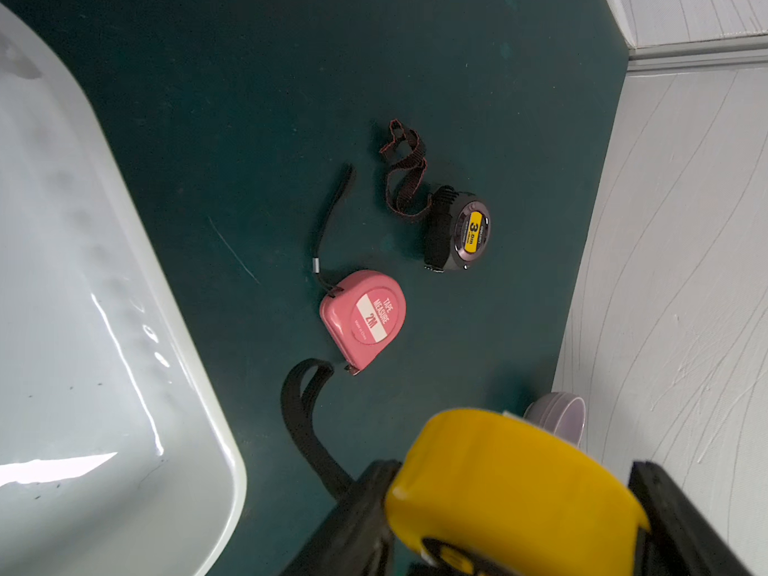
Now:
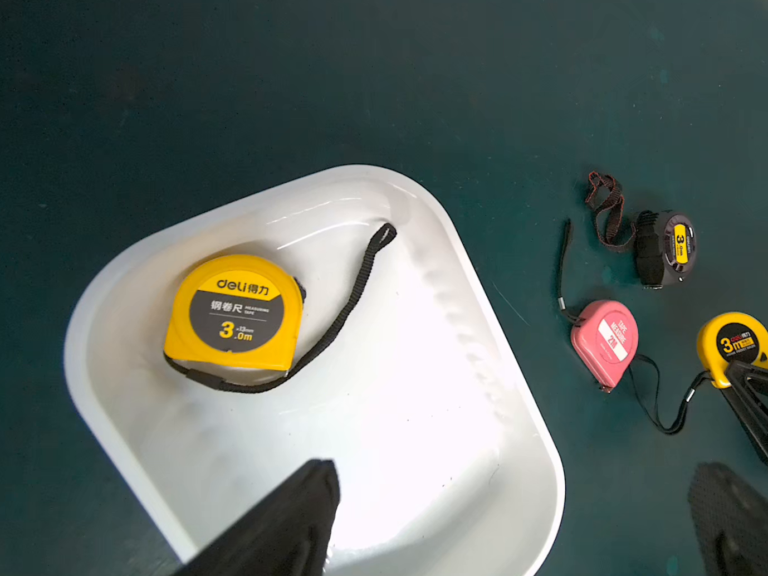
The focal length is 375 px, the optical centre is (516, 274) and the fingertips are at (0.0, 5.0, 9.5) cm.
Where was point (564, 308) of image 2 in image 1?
[318, 271]
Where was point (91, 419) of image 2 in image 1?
out of view
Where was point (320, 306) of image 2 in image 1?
out of view
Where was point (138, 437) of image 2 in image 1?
out of view
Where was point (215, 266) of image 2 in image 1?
out of view
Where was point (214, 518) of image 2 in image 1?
out of view
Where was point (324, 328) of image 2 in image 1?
out of view
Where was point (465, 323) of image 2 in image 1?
[119, 265]
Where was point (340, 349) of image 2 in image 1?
out of view
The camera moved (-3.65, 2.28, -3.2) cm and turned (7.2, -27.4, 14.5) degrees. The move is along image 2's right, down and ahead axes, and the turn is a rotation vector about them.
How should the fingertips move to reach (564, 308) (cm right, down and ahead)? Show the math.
Match in image 1: (318, 271)
Lens distortion: small
Corrected for the turn = (318, 271) rotated by (-7.2, 27.4, -14.5) degrees = (521, 340)
Disparity in x = 521 - 564 = -43 px
Pixels from centre = 521 - 516 = 5 px
Depth = (focal length * move right - pixels from centre * move ahead) / disparity = (375 * (-3.65) - 5 * (-3.2)) / (-43) = (-1368.75 - (-16)) / (-43) = -1352.75 / (-43) = 31.5 cm
Right of the camera = (x - centre x) * depth / focal length = (564 - 516) * 31.5 / 375 = 4.0 cm
Down from the camera = (y - centre y) * depth / focal length = (308 - 274) * 31.5 / 375 = 2.9 cm
Offset = (right, down, depth) - fingertips = (4.0, 2.9, 31.5) - (0.0, 5.0, 9.5) = (4.0, -2.1, 22.0) cm
Between the fingers? no
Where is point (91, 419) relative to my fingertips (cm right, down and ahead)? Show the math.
Match in image 1: out of view, so can't triangulate
Depth ≈ 13.9 cm
Right of the camera ≈ -15.8 cm
Down from the camera ≈ 5.1 cm
Offset = (right, down, depth) - fingertips = (-15.8, 5.1, 13.9) - (0.0, 5.0, 9.5) = (-15.8, 0.1, 4.4) cm
Between the fingers? no
